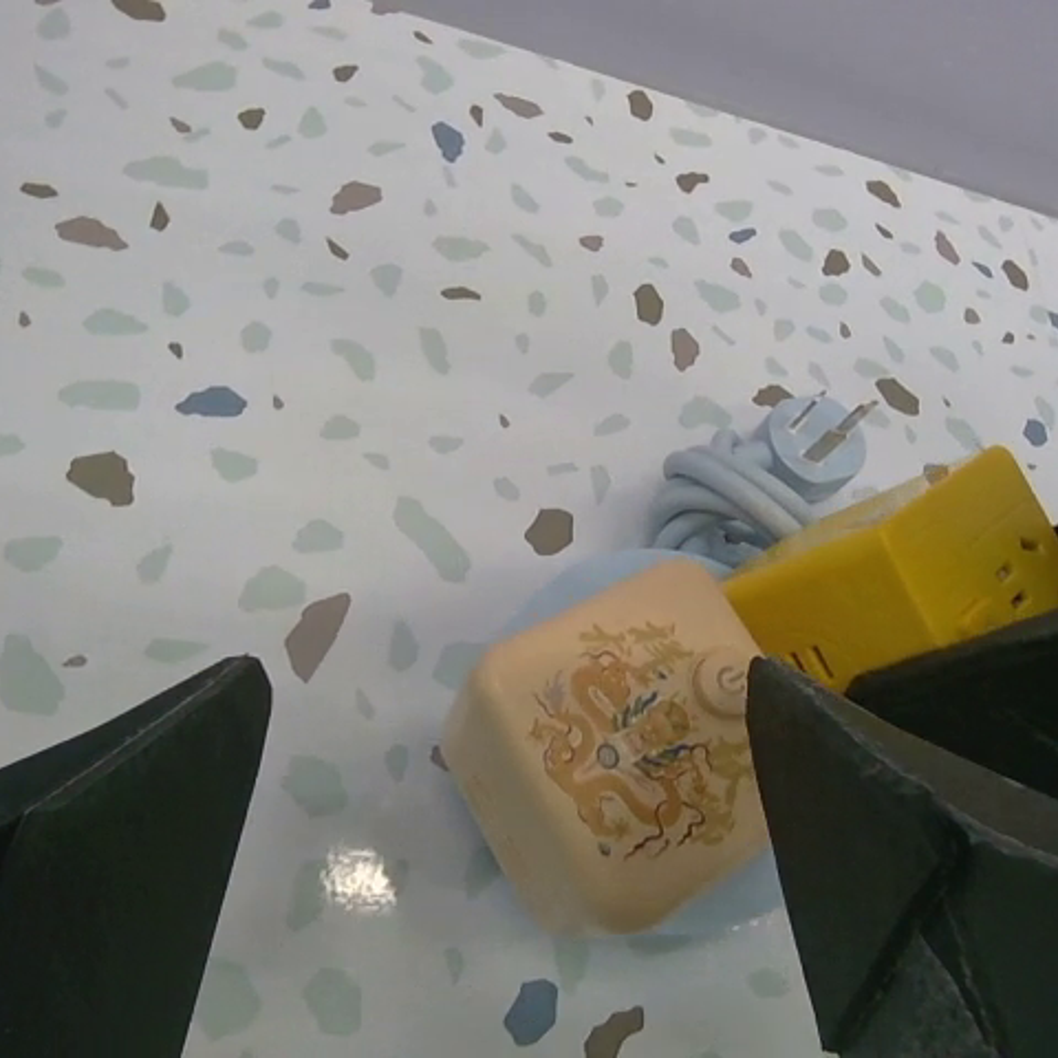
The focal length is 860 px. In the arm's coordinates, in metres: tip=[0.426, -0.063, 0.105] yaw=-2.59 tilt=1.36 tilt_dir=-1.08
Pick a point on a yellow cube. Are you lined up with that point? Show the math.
Yellow cube: at (951, 556)
Spot straight below the gripper: (494, 691)
Error right in the picture ≈ 0.085 m
Error up in the picture ≈ 0.027 m
Picture right, in the arm's axes = (cos(yaw), sin(yaw)) = (cos(-2.59), sin(-2.59)) = (-0.852, -0.524)
Picture up, in the arm's axes = (-sin(yaw), cos(yaw)) = (0.524, -0.852)
Move = error right × picture right + error up × picture up = 0.085 × (-0.852, -0.524) + 0.027 × (0.524, -0.852) = (-0.058, -0.068) m
Target = tip + move = (0.426, -0.063) + (-0.058, -0.068) = (0.368, -0.131) m
Length of the move = √((-0.058)² + (-0.068)²) = 0.089 m
Lined up (within 0.02 m)? 0.089 ≥ 0.02, so no
